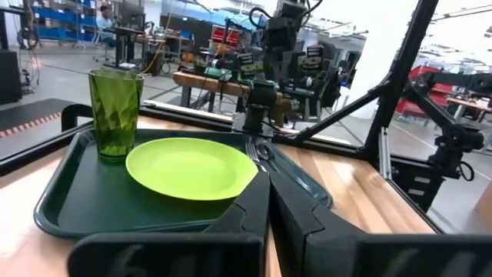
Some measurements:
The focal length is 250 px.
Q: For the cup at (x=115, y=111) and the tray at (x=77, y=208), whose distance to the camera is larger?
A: cup
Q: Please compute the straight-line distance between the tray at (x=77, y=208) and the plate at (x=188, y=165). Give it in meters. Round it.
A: 0.20
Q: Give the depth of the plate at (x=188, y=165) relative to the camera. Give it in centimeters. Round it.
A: 50
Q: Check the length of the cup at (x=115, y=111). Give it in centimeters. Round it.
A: 18
